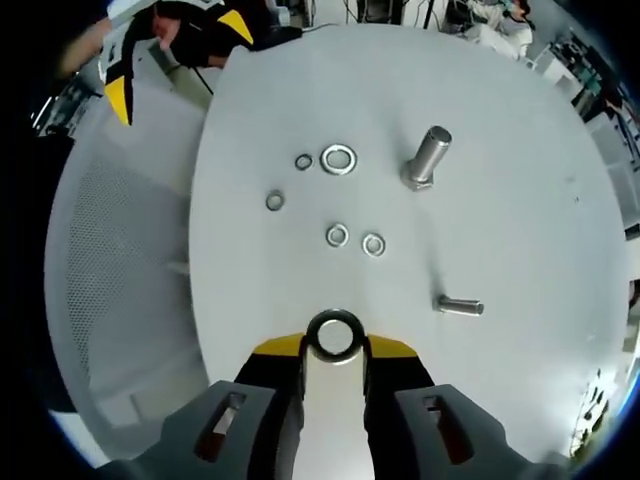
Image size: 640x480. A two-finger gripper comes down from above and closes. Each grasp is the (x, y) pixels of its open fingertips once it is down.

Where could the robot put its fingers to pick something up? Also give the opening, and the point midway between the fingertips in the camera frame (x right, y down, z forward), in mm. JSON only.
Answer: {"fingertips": [[390, 150], [459, 165]], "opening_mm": 60, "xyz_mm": [79, -69, 145]}

